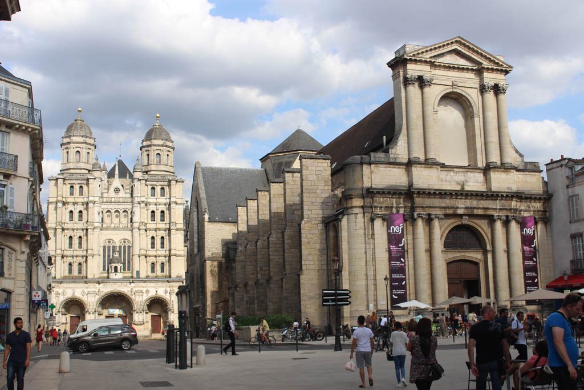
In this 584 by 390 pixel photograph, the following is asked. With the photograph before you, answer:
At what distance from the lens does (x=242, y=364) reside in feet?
65.0

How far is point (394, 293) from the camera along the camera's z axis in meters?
35.0

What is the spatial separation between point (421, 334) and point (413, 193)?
1026 inches

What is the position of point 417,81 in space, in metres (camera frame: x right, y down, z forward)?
(6.94, -6.26, 37.44)

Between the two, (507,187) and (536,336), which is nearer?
(536,336)

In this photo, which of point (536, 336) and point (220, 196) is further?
point (220, 196)

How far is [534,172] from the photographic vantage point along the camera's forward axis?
39.3 m

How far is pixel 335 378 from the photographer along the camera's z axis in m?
15.4

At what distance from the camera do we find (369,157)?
119ft

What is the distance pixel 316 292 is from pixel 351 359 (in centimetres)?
2421

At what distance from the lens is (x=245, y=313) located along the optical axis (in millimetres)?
51156

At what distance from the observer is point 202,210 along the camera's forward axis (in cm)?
5997

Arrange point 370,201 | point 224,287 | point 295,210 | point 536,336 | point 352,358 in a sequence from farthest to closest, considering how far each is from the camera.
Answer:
point 224,287 → point 295,210 → point 370,201 → point 536,336 → point 352,358

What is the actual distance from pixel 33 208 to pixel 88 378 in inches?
825

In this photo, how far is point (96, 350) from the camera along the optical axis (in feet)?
103

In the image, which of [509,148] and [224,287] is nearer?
[509,148]

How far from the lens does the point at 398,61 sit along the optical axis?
37.5m

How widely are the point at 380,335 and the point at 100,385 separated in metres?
14.3

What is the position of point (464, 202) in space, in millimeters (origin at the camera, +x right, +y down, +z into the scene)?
(9459, 407, 37031)

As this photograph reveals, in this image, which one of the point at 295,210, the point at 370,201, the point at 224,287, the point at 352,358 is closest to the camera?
the point at 352,358

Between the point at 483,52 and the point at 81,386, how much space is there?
31.4m

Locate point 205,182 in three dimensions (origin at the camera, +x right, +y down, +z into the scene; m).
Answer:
(-8.10, -1.18, 63.31)

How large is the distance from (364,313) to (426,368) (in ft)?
81.2
